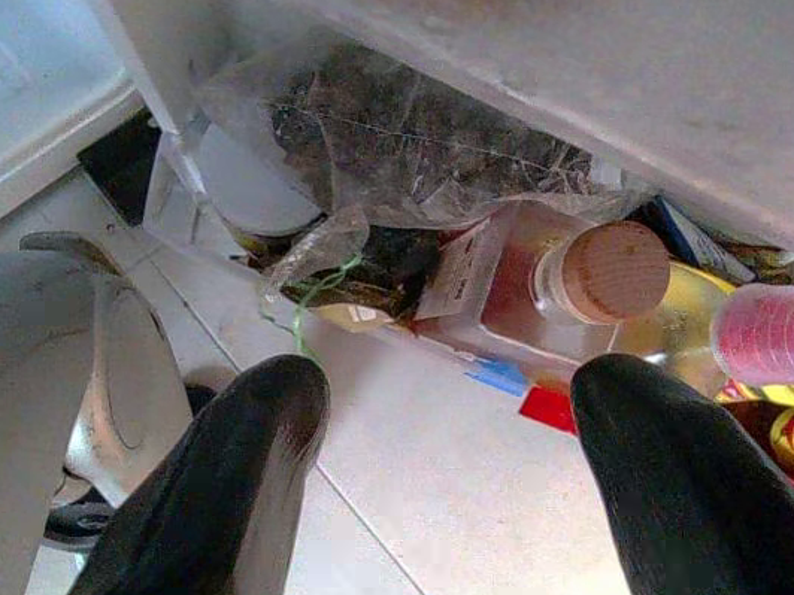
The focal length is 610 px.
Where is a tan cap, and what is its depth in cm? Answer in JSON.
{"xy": [617, 264], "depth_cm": 19.2}
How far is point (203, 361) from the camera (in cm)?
61.1
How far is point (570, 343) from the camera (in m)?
0.237
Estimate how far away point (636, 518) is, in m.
0.079
